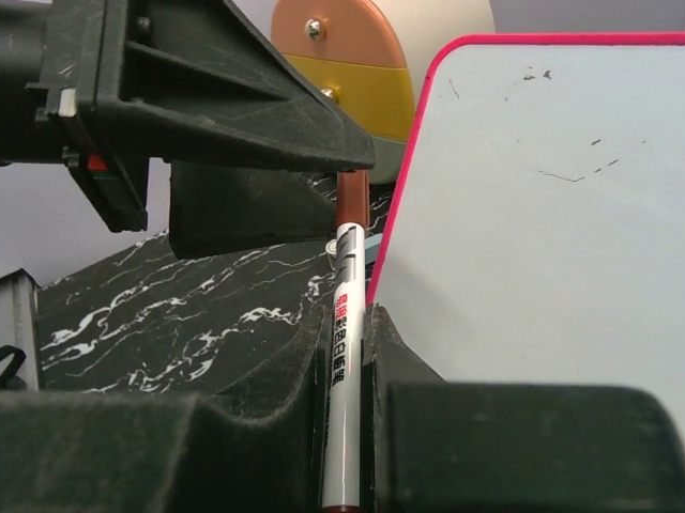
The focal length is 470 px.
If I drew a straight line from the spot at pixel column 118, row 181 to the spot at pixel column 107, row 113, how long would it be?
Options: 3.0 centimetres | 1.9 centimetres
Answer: 3.0 centimetres
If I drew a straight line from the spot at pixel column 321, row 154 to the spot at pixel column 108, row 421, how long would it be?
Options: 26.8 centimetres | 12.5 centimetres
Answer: 12.5 centimetres
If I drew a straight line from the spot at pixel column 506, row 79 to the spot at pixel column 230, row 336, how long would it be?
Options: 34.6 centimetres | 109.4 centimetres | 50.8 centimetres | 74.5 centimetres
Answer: 34.6 centimetres
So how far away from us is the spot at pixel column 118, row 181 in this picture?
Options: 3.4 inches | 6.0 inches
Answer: 6.0 inches
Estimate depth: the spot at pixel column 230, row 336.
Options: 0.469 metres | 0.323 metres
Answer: 0.469 metres
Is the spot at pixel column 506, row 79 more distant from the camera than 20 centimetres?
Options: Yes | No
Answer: Yes
